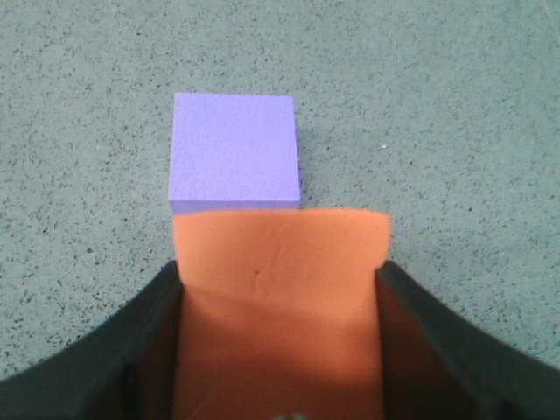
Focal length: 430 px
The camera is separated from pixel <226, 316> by 10.4 cm.
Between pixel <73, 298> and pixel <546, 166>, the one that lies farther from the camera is pixel <546, 166>.
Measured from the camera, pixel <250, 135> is 21.0 cm away.
